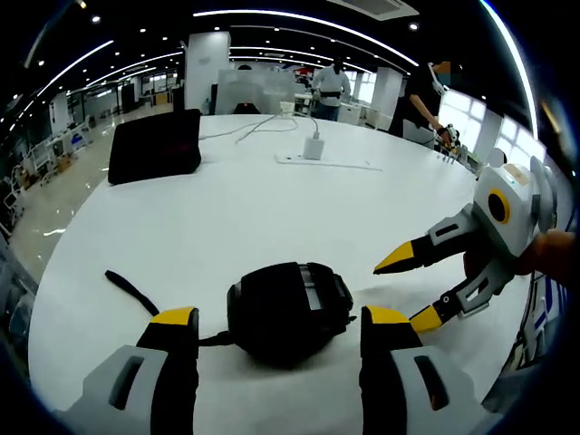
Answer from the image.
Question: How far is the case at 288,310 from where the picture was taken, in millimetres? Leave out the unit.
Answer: 95

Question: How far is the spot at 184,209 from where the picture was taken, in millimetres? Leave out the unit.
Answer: 266

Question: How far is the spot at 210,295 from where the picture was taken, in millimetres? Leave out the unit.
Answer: 175

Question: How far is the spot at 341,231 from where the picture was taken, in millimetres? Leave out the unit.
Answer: 269

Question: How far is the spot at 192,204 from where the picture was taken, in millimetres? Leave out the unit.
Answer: 277

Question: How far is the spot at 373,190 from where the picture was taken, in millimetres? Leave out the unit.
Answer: 378

